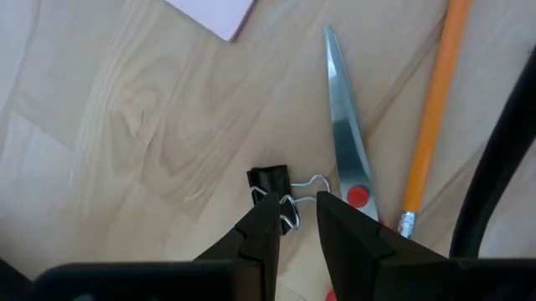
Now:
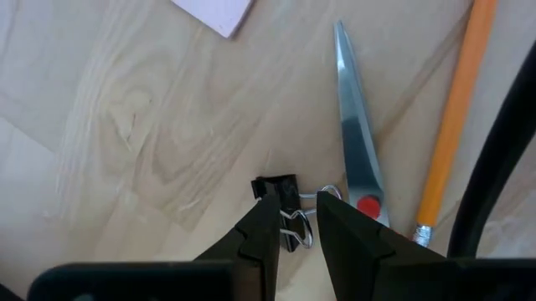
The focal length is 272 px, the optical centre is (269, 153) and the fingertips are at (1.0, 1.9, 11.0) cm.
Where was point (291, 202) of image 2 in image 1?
[282, 190]
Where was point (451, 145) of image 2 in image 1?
[432, 139]
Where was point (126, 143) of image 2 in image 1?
[135, 138]
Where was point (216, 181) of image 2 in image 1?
[218, 172]
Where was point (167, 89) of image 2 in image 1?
[173, 89]
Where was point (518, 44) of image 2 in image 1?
[492, 46]
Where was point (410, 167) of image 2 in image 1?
[396, 160]
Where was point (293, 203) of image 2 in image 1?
[284, 191]
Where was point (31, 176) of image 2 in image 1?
[47, 171]
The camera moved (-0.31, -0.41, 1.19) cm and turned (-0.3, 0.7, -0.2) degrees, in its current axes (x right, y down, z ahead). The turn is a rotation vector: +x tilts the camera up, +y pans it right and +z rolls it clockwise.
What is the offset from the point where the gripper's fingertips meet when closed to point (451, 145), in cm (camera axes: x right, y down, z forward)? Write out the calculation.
In image 1: (432, 139)
Lens distortion: small
Corrected for the turn = (432, 139) rotated by (0.3, -0.7, 0.2) degrees = (428, 138)
Shift in x = 428 - 451 = -23 px
Pixels from centre = 428 - 269 = 159 px
Depth = (focal length * move right - pixels from centre * move ahead) / shift = (272 * (-0.31) - 159 * 1.19) / (-23) = (-84.32 - 189.21) / (-23) = -273.53 / (-23) = 11.9 cm
Right of the camera = (x - centre x) * depth / focal length = (451 - 269) * 11.9 / 272 = 8.0 cm
Down from the camera = (y - centre y) * depth / focal length = (145 - 153) * 11.9 / 272 = -0.4 cm
From the fingertips = (right, down, depth) - fingertips = (8.0, -0.4, 11.9) - (1.0, 1.9, 11.0) = (7.0, -2.3, 0.9) cm
If I closed now, would that point be between the fingertips? no
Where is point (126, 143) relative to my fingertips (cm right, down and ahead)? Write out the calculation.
In image 1: (135, 138)
Lens distortion: small
Corrected for the turn = (135, 138) rotated by (0.3, -0.7, 0.2) degrees = (131, 136)
Shift in y = 136 - 143 = -7 px, too small to triangulate
Estimated depth ≈ 14.8 cm
Right of the camera = (x - centre x) * depth / focal length = (126 - 269) * 14.8 / 272 = -7.8 cm
Down from the camera = (y - centre y) * depth / focal length = (143 - 153) * 14.8 / 272 = -0.5 cm
From the fingertips = (right, down, depth) - fingertips = (-7.8, -0.5, 14.8) - (1.0, 1.9, 11.0) = (-8.8, -2.4, 3.8) cm
If I closed now, would that point be between the fingertips? no
